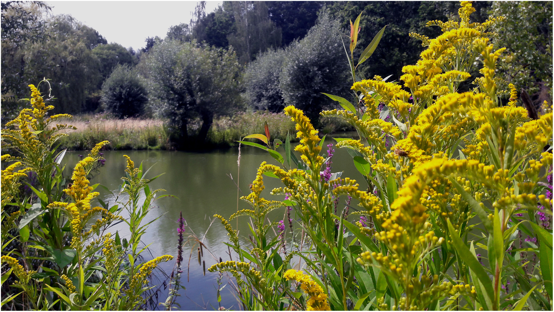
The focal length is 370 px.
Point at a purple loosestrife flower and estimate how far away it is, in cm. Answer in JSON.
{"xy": [180, 240], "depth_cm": 95.1}
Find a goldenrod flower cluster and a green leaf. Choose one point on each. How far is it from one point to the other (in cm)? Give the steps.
Goldenrod flower cluster: pixel (83, 203), depth ≈ 69.6 cm
Green leaf: pixel (471, 260), depth ≈ 53.1 cm
Offset in the image plane ≈ 64.2 cm
Depth offset = 69.6 − 53.1 = 16.5 cm
Distance = √(offset in the image plane² + depth offset²) = √(64.2² + 16.5²) = 66.3 cm
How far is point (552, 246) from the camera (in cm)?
56.6
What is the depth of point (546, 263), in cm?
57.7
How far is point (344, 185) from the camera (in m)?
0.58
